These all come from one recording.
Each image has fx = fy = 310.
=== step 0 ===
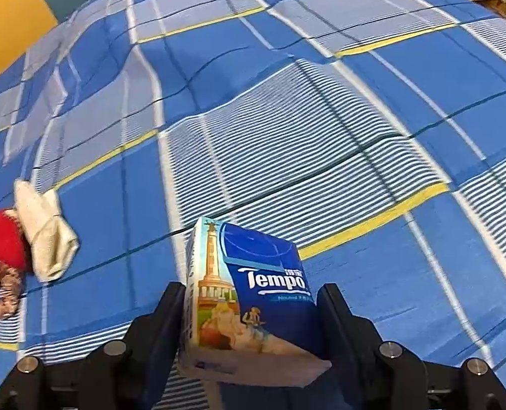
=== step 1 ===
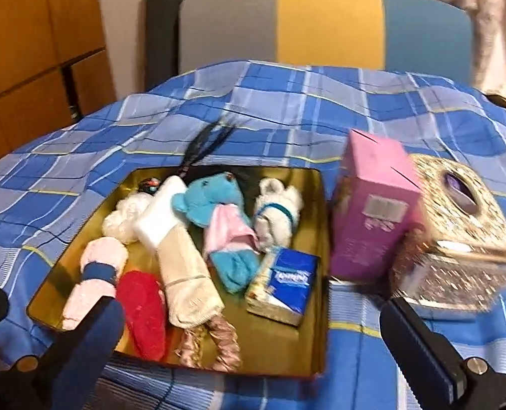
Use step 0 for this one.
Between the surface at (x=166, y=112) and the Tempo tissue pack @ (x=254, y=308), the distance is 23 centimeters.
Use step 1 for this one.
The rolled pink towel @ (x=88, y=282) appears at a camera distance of 28 centimeters.
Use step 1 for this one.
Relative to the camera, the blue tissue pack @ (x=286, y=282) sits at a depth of 28 centimeters.
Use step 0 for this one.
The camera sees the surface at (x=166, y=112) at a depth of 28 centimeters.
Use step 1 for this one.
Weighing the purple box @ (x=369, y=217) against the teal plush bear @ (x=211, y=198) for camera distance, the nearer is the purple box.
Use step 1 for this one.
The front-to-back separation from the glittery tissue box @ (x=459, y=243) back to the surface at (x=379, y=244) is 6 centimeters.
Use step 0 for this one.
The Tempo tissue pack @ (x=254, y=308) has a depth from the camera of 10 centimeters.
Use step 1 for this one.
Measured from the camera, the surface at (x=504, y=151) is 52 centimeters away.
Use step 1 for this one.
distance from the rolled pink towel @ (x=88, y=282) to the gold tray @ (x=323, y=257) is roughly 24 centimeters
